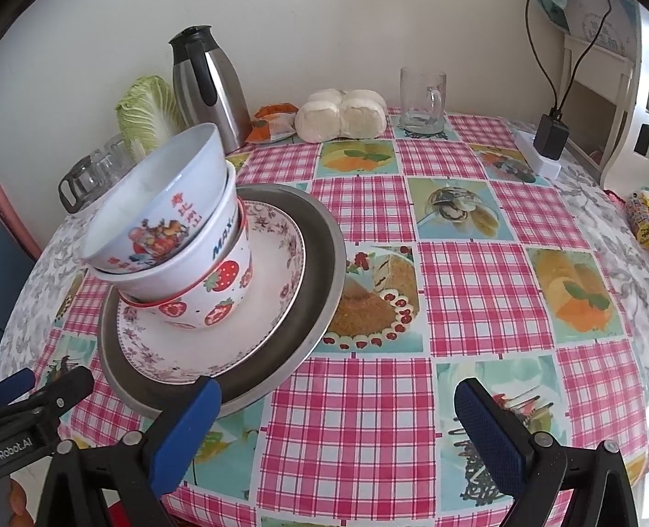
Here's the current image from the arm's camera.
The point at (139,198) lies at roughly 0.175 meters from the camera.
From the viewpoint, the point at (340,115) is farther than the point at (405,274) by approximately 0.156 meters.
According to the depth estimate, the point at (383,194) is 0.333 meters from the camera.
